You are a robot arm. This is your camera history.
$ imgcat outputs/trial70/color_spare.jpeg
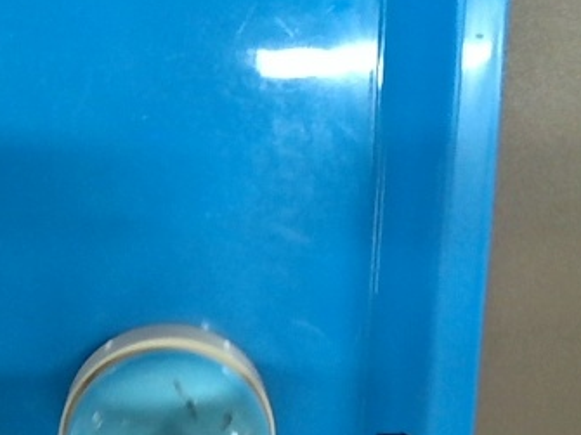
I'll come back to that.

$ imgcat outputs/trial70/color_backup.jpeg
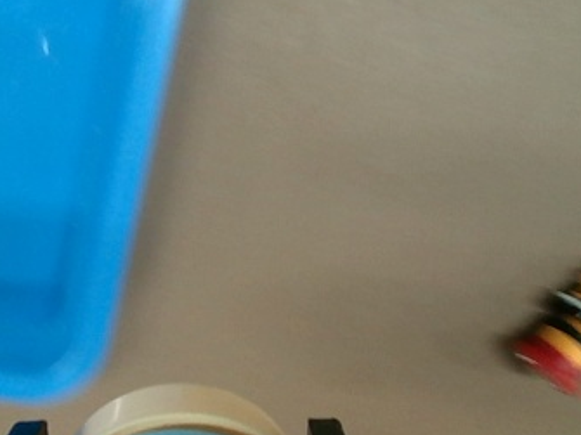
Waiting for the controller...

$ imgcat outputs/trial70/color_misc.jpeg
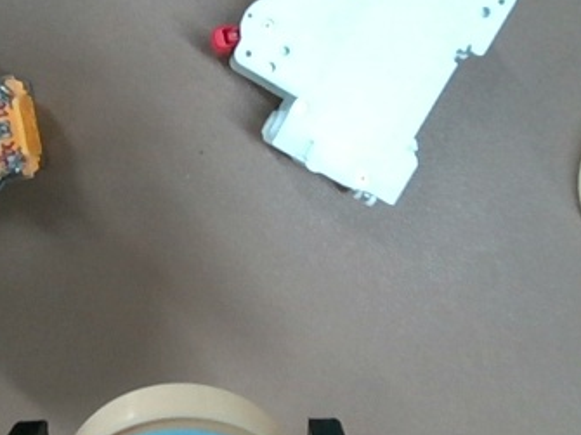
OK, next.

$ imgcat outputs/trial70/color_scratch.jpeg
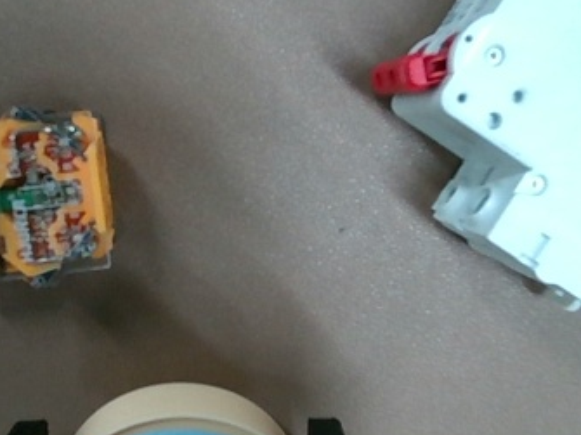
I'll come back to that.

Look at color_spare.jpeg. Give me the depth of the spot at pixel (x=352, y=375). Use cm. ~21.7 cm
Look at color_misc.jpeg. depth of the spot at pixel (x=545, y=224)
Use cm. ~25.6 cm
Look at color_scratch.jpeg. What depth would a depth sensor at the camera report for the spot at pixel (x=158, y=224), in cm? ~16.1 cm
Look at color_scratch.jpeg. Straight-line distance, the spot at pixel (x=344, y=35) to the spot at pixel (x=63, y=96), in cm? ~6.8 cm
